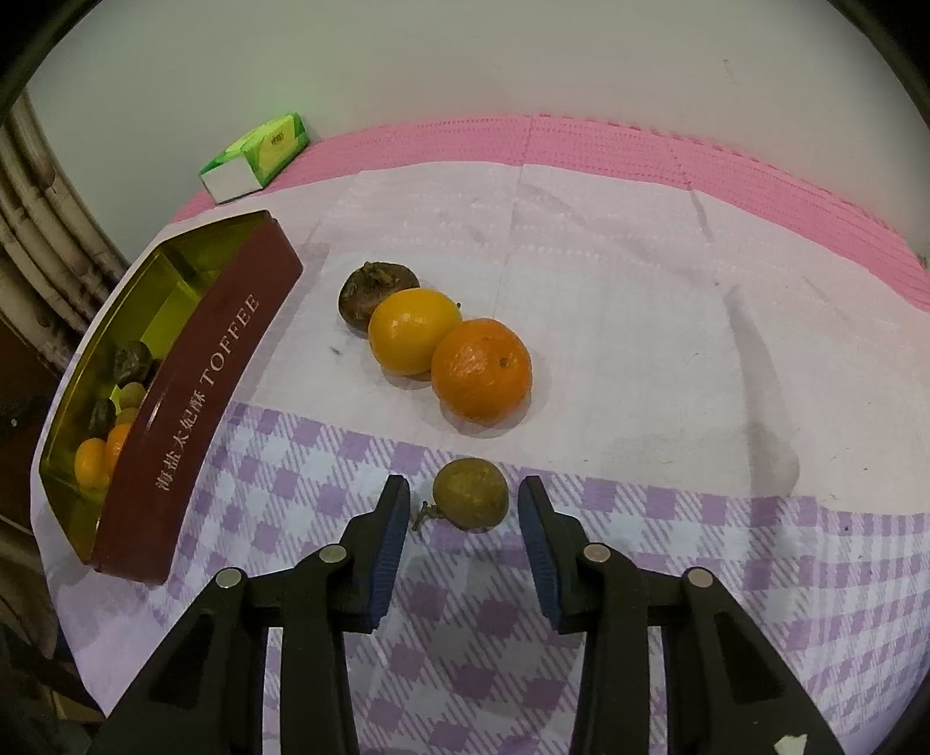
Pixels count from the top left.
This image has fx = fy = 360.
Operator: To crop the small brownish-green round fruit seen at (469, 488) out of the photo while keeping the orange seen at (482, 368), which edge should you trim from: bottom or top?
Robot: bottom
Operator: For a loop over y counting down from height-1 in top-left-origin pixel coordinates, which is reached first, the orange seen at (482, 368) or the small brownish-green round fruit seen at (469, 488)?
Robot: the small brownish-green round fruit
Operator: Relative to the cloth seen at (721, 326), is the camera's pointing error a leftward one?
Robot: yes
